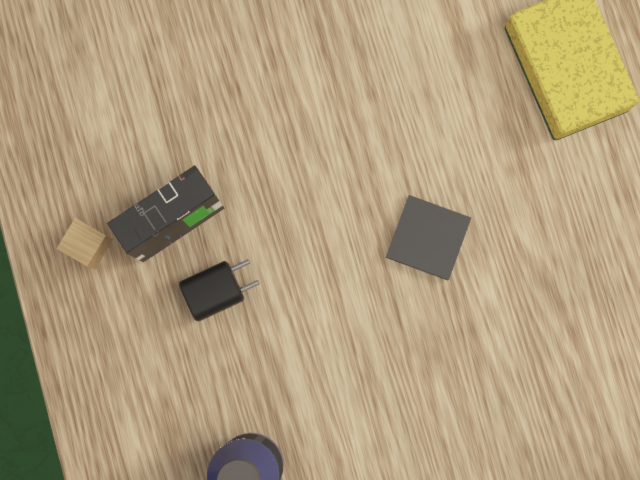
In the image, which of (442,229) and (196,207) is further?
(442,229)

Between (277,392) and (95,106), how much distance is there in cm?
29.0

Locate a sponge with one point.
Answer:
[570, 64]

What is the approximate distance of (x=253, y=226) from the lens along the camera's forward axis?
2.968 feet

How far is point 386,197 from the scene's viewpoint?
906 mm

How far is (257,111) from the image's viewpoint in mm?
916

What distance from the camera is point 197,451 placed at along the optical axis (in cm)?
88.4

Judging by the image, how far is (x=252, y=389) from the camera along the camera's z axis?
88.9cm

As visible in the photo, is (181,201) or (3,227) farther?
(3,227)

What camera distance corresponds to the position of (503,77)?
91.6 centimetres

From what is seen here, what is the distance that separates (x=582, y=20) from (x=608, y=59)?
0.039 meters

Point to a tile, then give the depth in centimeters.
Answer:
(428,237), 89.2 centimeters

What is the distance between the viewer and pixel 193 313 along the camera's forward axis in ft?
2.862

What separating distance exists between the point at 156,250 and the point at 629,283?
0.396 m

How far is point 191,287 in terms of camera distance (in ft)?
2.869

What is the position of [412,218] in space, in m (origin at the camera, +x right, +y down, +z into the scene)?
(0.077, -0.018, 0.894)

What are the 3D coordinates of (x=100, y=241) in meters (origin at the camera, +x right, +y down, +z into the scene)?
(-0.180, 0.001, 0.875)

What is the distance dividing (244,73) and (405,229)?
193 mm

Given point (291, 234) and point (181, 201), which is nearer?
point (181, 201)
